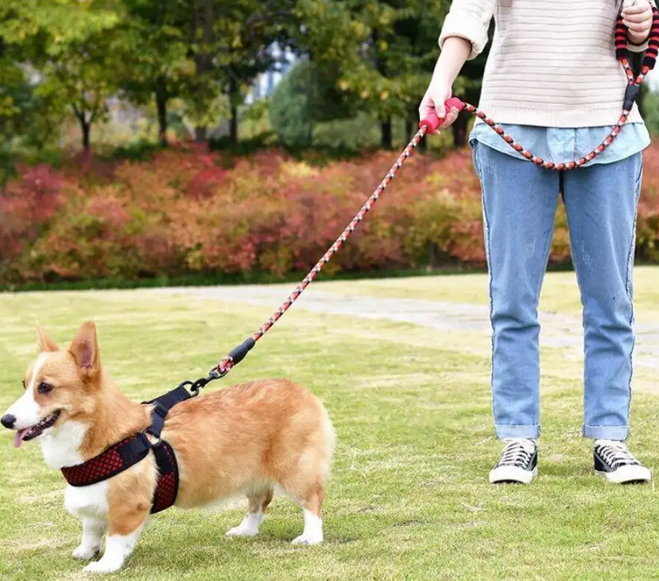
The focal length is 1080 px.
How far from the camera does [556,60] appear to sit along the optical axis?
3.99 meters

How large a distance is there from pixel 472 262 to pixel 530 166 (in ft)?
48.8

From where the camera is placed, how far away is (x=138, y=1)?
77.8 feet

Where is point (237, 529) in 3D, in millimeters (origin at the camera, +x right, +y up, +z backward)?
(-300, -777, -3521)

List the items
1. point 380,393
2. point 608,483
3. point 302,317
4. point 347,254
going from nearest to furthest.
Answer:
point 608,483, point 380,393, point 302,317, point 347,254

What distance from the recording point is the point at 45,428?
9.93 ft

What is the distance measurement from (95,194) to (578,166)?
52.4 ft

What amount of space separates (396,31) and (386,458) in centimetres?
2343

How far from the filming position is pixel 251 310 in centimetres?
1186

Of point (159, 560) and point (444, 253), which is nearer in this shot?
point (159, 560)

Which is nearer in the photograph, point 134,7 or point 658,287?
point 658,287

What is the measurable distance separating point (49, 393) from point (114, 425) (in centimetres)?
23

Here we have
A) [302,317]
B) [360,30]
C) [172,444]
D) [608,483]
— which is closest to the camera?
[172,444]

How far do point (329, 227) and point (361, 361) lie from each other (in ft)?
32.7

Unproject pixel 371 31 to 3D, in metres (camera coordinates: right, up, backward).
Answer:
(0.98, 6.02, -25.14)

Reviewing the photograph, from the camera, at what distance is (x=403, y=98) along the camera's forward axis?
77.6 ft

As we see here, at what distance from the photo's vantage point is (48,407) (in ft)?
9.89

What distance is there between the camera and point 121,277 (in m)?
17.4

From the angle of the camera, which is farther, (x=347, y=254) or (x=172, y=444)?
(x=347, y=254)

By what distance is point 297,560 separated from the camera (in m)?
3.16

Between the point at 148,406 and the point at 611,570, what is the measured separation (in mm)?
1440

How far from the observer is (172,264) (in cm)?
1766

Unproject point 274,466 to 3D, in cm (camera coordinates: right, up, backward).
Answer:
(-17, -55, -340)
